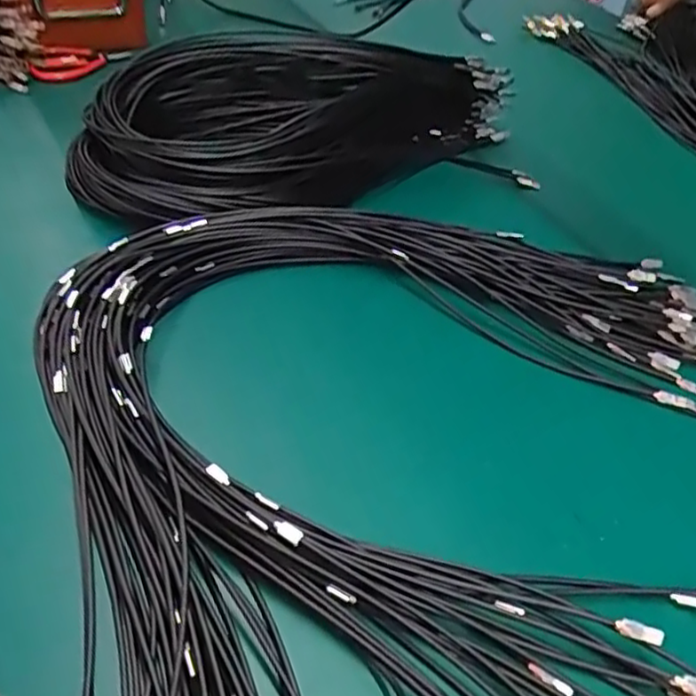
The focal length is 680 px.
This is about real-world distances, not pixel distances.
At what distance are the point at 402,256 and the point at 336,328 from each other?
3.57 inches

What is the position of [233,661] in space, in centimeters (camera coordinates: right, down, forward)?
(-5.7, 15.7, 34.0)

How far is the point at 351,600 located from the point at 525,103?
0.667 m

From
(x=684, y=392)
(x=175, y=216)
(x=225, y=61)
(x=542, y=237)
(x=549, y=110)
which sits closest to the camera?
(x=684, y=392)

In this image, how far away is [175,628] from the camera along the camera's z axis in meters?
0.336

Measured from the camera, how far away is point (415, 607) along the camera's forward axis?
0.375m

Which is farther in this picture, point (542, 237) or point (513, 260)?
point (542, 237)

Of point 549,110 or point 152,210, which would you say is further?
point 549,110

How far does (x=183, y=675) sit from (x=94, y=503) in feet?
0.411

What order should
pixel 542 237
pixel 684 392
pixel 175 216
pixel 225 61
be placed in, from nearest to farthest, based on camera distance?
pixel 684 392, pixel 175 216, pixel 225 61, pixel 542 237

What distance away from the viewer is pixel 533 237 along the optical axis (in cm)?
73.8

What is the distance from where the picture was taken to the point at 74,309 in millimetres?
488

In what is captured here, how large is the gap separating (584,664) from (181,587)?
0.215m

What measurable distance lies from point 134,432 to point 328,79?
485 mm

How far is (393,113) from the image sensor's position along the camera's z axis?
696 mm

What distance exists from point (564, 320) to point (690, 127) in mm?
473

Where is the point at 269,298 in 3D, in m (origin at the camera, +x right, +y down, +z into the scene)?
(-0.066, -0.041, 0.566)

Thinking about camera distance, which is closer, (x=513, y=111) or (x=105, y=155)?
(x=105, y=155)

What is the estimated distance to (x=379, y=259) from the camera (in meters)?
0.587

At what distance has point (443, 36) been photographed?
1.114 m

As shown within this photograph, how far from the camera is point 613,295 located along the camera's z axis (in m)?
0.565

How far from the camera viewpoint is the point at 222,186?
599 mm

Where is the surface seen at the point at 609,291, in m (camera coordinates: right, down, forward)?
(0.218, -0.047, 0.565)
